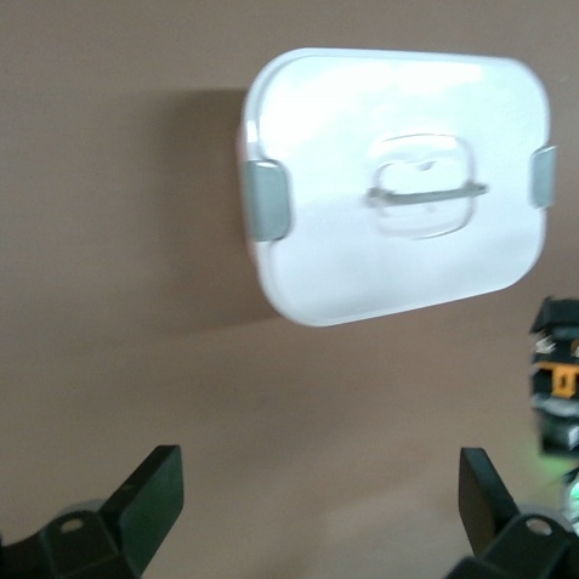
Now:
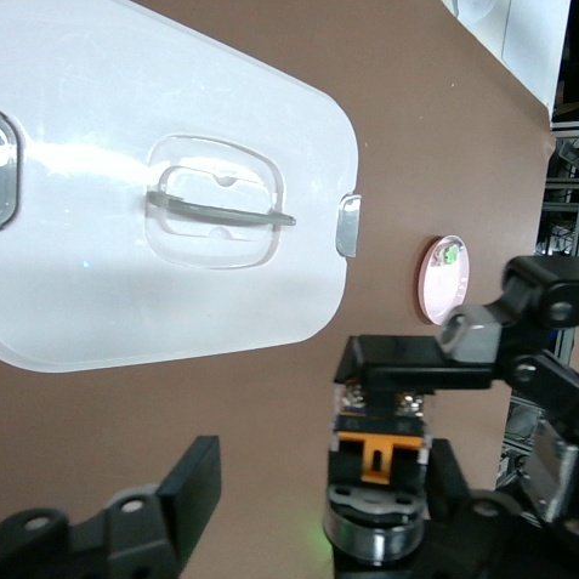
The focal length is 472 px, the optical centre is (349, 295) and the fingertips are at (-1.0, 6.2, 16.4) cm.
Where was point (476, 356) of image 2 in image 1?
out of view
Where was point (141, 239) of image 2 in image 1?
[368, 225]
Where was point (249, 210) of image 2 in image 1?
[447, 187]
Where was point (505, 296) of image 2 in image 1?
out of view
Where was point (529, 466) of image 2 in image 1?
out of view
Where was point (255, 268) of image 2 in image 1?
[457, 232]
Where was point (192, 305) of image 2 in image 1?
[411, 268]
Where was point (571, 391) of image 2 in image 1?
out of view
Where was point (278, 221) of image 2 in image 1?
[472, 193]
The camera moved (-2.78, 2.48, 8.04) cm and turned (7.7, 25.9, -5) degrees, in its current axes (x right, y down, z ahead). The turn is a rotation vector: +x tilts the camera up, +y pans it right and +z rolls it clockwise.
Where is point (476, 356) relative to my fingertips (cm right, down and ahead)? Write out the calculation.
In image 1: out of view, so can't triangulate
Depth ≈ 17.8 cm
Right of the camera = (x - centre x) · depth / focal length = (476 - 349) · 17.8 / 472 = 4.8 cm
Down from the camera = (y - centre y) · depth / focal length = (356 - 295) · 17.8 / 472 = 2.3 cm
Offset = (right, down, depth) - fingertips = (4.8, 2.3, 17.8) - (-1.0, 6.2, 16.4) = (5.8, -3.9, 1.4) cm
If I closed now, would that point be between the fingertips? no
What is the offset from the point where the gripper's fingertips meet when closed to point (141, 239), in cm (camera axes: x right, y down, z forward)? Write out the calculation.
In image 1: (368, 225)
Lens distortion: small
Without the rotation = (368, 225) rotated by (-7.7, -25.9, 5) degrees = (148, 279)
Parallax in y = 279 - 239 = 40 px
Pixels from centre = 279 - 295 = -16 px
Depth = (focal length · move down - pixels from centre · move ahead) / parallax = (472 · 2.48 - (-16) · 8.04) / 40 = (1170.56 - (-128.64)) / 40 = 1299.2 / 40 = 32.5 cm
Right of the camera = (x - centre x) · depth / focal length = (141 - 349) · 32.5 / 472 = -14.3 cm
Down from the camera = (y - centre y) · depth / focal length = (239 - 295) · 32.5 / 472 = -3.9 cm
Offset = (right, down, depth) - fingertips = (-14.3, -3.9, 32.5) - (-1.0, 6.2, 16.4) = (-13.3, -10.1, 16.1) cm
If I closed now, would that point be between the fingertips? no
